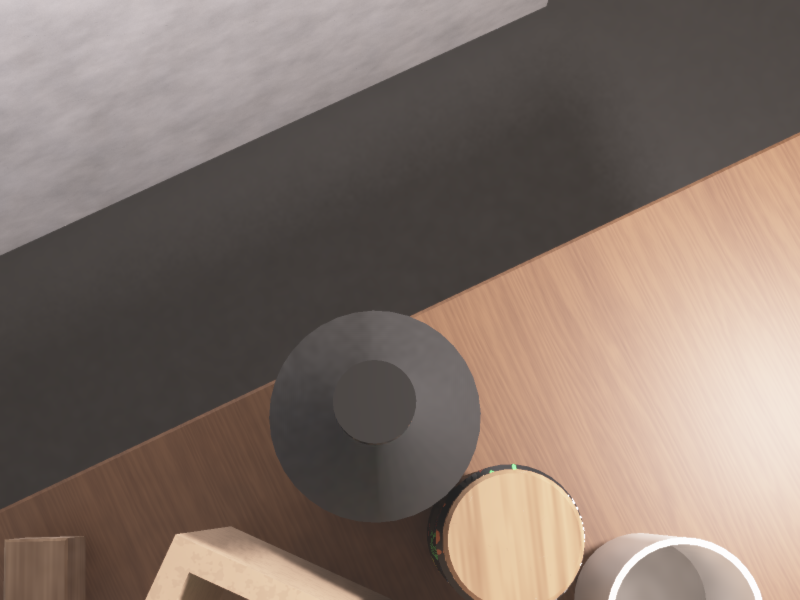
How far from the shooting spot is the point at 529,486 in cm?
65.4

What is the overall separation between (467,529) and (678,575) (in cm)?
19.8

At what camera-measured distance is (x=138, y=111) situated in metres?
1.221

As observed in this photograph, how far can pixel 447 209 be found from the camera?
1454mm

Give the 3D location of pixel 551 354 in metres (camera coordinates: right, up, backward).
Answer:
(0.089, -0.032, -0.814)

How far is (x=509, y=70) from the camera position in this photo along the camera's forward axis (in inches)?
58.17

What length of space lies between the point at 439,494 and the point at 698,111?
996mm

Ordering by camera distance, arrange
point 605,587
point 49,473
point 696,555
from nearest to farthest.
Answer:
1. point 605,587
2. point 696,555
3. point 49,473

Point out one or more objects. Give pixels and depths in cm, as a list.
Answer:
- jar (507,535): 65.0 cm

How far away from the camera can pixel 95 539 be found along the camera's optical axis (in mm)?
795

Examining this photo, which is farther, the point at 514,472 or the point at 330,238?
the point at 330,238

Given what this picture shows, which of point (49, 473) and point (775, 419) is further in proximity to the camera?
point (49, 473)

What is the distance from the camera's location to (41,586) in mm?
743

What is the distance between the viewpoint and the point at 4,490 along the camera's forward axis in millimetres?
1404

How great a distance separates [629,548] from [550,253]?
0.626 ft

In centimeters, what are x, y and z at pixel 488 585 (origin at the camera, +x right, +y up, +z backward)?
(4.1, -13.3, -64.7)

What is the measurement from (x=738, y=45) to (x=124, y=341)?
0.723 m

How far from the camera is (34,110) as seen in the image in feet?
3.641
